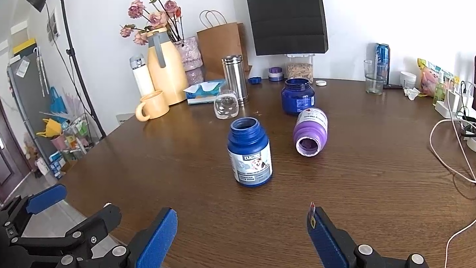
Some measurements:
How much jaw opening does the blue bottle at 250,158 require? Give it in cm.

6.1cm or so.

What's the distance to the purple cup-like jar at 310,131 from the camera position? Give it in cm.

I'd estimate 32.4cm.

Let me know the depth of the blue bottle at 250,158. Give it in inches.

I'd say 11.3in.

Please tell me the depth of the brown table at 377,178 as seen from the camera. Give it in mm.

The brown table at 377,178 sits about 286mm away.

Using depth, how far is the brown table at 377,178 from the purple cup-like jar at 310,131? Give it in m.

Around 0.144m.

